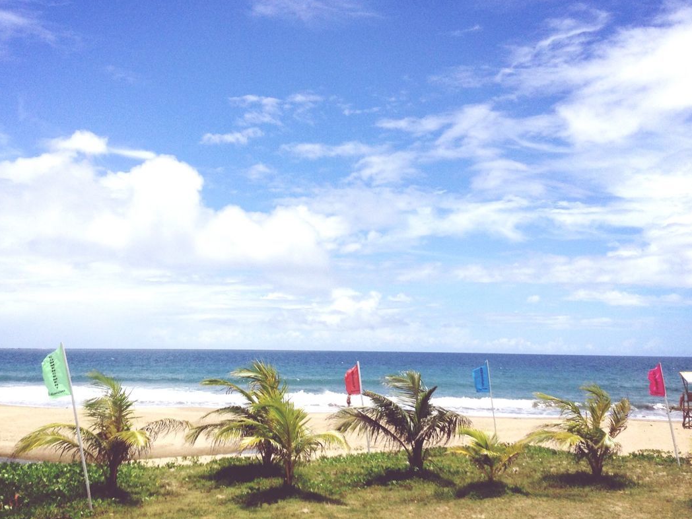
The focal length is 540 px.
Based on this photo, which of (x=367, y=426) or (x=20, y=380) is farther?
(x=20, y=380)

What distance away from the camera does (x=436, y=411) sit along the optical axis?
13.5 meters

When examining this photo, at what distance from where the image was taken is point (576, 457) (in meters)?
13.4

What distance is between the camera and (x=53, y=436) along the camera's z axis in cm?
1062

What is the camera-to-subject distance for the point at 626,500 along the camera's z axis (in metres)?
11.3

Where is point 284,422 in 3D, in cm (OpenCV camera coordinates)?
(-128, 339, 1130)

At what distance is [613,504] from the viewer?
35.9ft

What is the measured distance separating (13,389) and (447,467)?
4751cm

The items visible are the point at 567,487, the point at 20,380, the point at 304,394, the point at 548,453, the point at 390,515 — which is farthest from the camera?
the point at 20,380

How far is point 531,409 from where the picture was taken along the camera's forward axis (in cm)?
3927

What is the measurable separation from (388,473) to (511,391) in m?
45.3

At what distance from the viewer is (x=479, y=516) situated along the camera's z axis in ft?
32.9

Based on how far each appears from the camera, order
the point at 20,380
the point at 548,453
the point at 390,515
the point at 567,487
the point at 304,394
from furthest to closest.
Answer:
the point at 20,380
the point at 304,394
the point at 548,453
the point at 567,487
the point at 390,515

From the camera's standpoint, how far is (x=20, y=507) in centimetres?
986

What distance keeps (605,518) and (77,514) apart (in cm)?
942

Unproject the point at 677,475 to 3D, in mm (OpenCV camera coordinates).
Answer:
(7809, 5111, 13287)

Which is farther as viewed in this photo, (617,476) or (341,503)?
(617,476)

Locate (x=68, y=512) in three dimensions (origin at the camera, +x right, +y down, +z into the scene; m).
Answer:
(-5.07, 4.63, 9.85)

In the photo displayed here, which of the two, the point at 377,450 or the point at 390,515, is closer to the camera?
the point at 390,515

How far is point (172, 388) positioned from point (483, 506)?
155 ft

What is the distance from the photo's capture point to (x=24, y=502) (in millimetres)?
10057

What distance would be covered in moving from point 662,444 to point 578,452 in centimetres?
1048

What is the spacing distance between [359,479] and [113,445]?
546 cm
